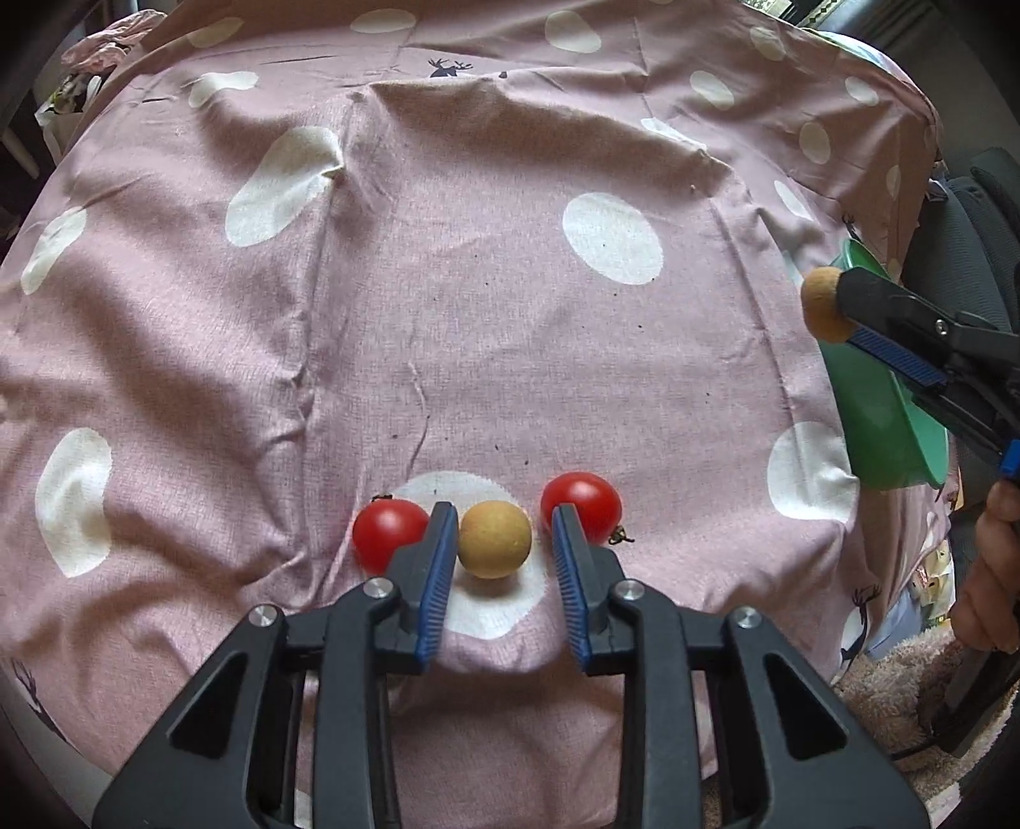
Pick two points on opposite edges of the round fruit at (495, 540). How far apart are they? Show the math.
True size ≈ 2.5 cm
Endpoints: (495, 500), (495, 579)
Apparent size = 579 − 500 = 79 px
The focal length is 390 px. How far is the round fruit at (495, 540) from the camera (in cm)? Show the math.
Depth = focal length × true size ÷ apparent size = 390 × 2.5 ÷ 79 = 12.3 cm
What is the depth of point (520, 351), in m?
0.17
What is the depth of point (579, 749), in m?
0.11
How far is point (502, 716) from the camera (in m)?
0.11
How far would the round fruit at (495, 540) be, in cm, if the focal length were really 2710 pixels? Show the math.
Depth = focal length × true size ÷ apparent size = 2710 × 2.5 ÷ 79 = 85.8 cm
